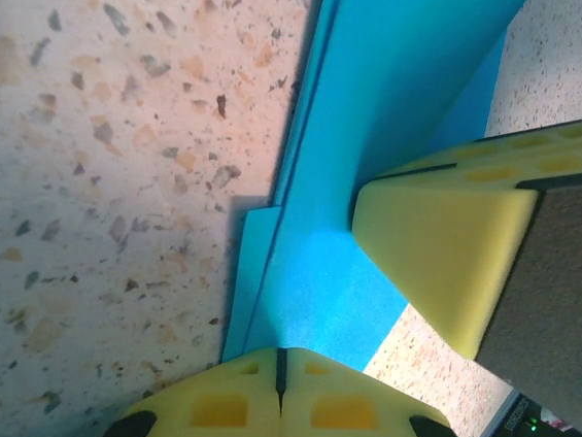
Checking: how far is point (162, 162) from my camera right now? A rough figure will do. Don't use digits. six centimetres
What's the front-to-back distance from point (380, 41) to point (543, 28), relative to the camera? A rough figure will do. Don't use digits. eight centimetres
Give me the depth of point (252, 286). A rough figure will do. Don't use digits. eight centimetres
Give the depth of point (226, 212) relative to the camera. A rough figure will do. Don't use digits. seven centimetres
